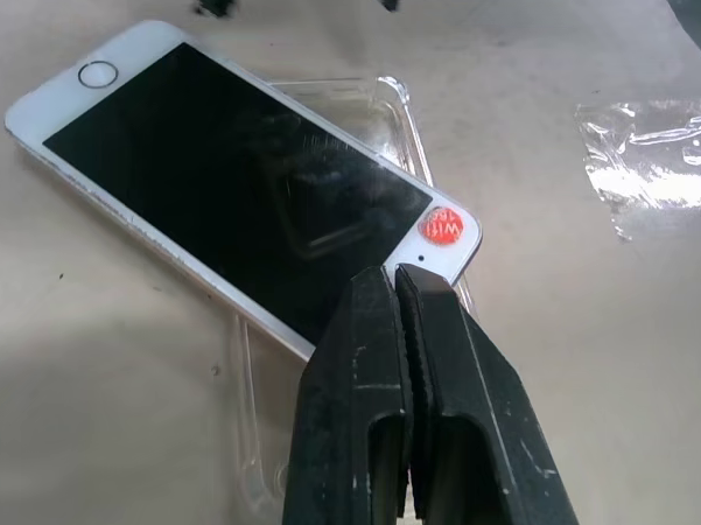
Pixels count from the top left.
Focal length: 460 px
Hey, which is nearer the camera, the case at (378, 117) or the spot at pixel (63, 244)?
The spot at pixel (63, 244)
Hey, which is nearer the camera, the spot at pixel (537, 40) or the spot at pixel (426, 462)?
The spot at pixel (426, 462)
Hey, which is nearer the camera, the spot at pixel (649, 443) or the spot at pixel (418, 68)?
The spot at pixel (649, 443)
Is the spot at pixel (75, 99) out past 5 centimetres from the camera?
Yes
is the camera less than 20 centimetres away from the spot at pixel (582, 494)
Yes
